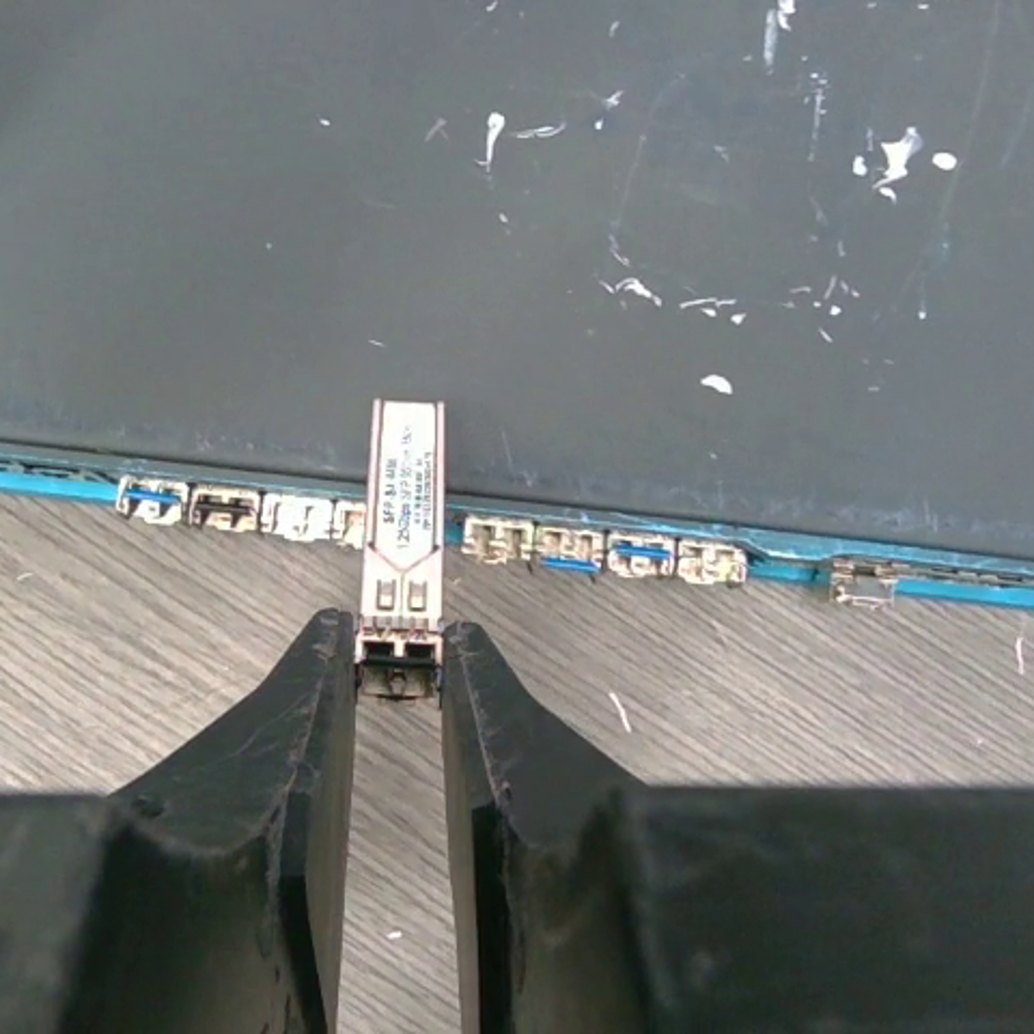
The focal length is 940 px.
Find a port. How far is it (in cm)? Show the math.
Pixel: (222, 507)
Edge pixels: (189, 503), (260, 513)
Span in the image = √((260 - 189)² + (513 - 503)²) = 72 px
True span ≈ 1.4 cm
Depth = focal length × true span / span in the image = 940 × 1.4 / 72 = 18.3 cm
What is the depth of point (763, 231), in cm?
18.2
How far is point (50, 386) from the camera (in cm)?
17.4
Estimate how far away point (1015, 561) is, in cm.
17.5
